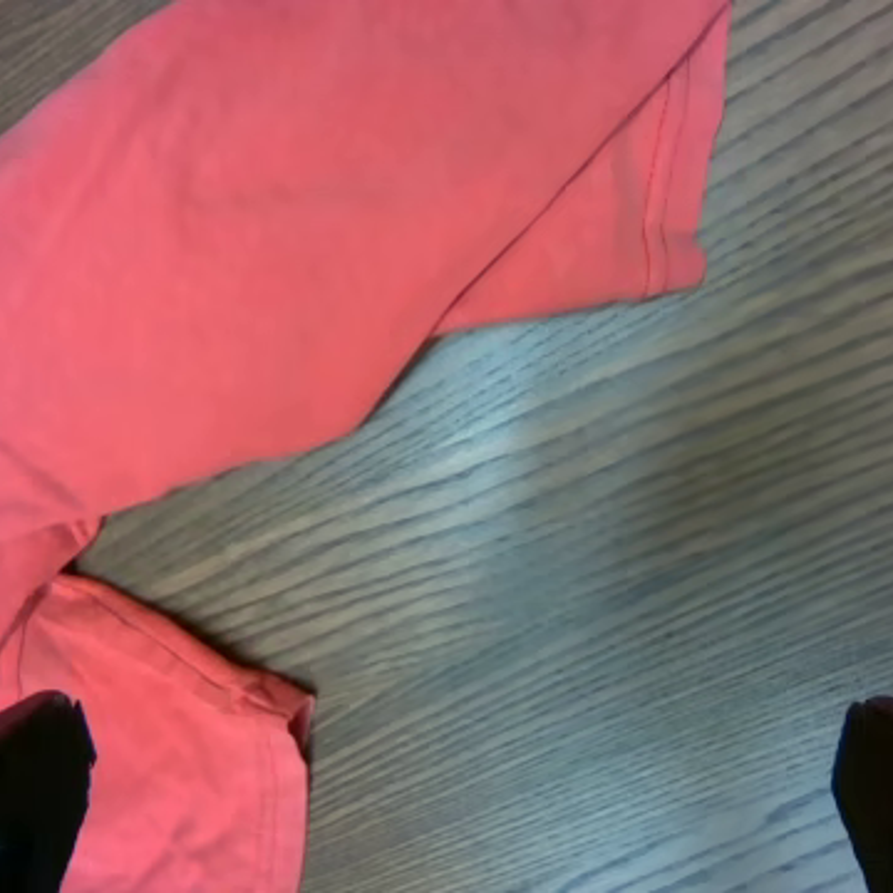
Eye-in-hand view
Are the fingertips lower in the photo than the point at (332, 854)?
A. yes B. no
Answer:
B
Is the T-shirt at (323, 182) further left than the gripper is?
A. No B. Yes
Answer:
B
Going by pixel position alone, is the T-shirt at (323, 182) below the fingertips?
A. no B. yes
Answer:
A
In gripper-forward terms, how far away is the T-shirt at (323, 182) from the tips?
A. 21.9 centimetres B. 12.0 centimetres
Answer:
A
